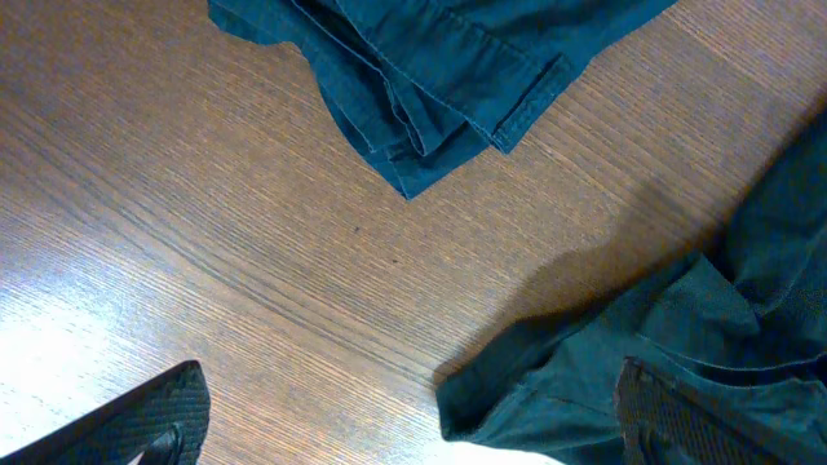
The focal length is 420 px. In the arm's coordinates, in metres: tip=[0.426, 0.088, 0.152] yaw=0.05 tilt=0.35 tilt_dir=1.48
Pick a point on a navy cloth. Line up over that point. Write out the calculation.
Navy cloth: at (443, 71)
Going straight down, the gripper lands at: (399, 260)
Error right in the picture ≈ 0.021 m
Error up in the picture ≈ 0.101 m
Picture right, in the arm's axes = (cos(yaw), sin(yaw)) = (cos(0.05), sin(0.05)) = (0.999, 0.050)
Picture up, in the arm's axes = (-sin(yaw), cos(yaw)) = (-0.050, 0.999)
Move = error right * picture right + error up * picture up = 0.021 * (0.999, 0.050) + 0.101 * (-0.050, 0.999) = (0.016, 0.102) m
New position = tip + move = (0.426, 0.088) + (0.016, 0.102) = (0.442, 0.190) m
Length of the move = sqrt(0.016^2 + 0.102^2) = 0.103 m
Lined up before the move (within 0.02 m)? 0.103 >= 0.02, so no
